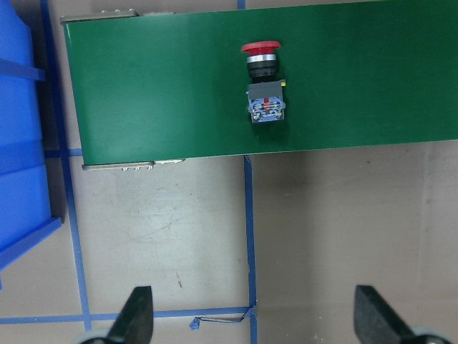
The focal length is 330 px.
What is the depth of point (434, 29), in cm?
34.4
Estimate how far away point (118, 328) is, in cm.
11.1
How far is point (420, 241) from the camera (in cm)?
46.0
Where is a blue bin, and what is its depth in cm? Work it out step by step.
Pixel: (27, 222)
Edge pixels: (30, 32), (30, 248)
Size in pixels = 248 - 32 = 216 px
Real size ≈ 25.2 cm
Distance = focal length × real size / size in pixels = 330 × 25.2 / 216 = 38.5 cm
